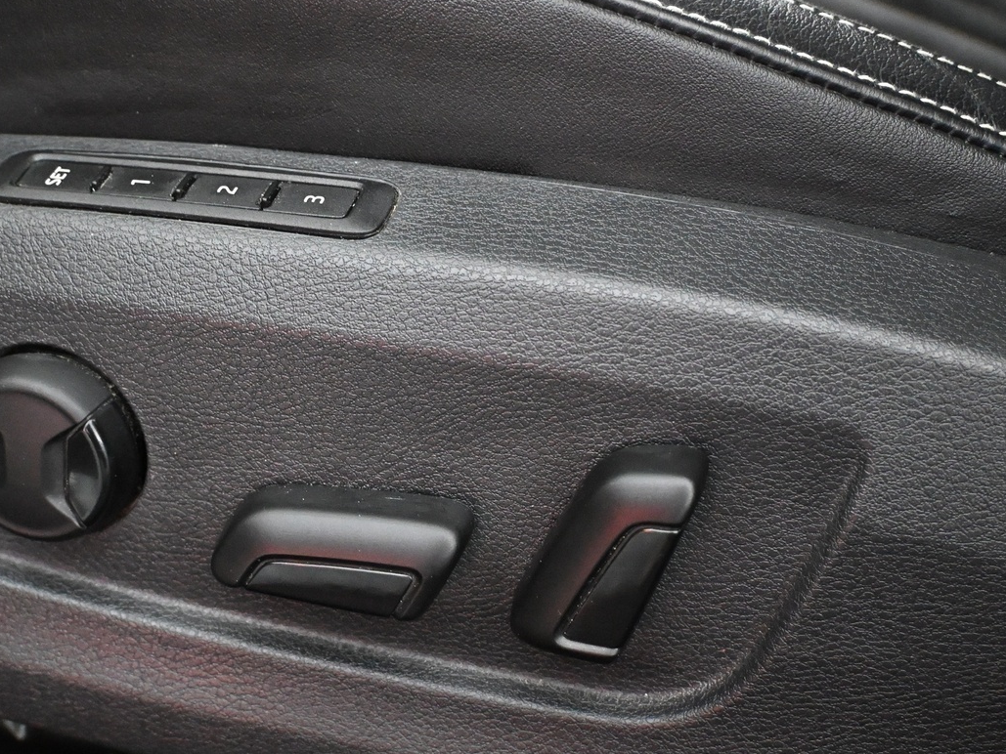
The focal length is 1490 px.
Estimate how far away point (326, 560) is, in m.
0.304
